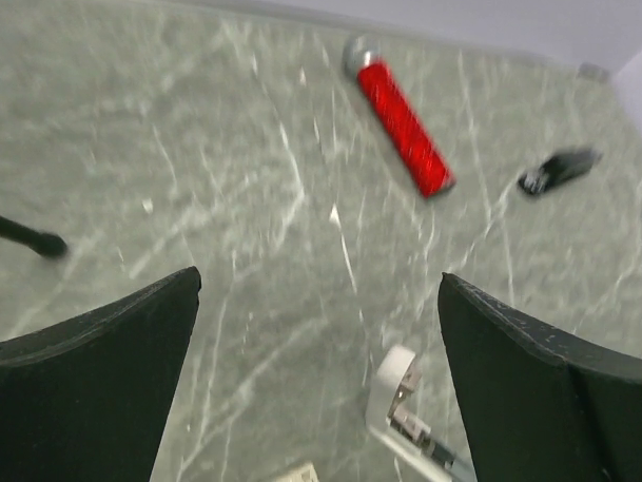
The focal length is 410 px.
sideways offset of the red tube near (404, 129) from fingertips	Right by 8.4 cm.
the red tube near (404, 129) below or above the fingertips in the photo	Above.
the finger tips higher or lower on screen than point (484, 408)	Higher.
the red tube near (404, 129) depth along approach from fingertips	31.7 cm.
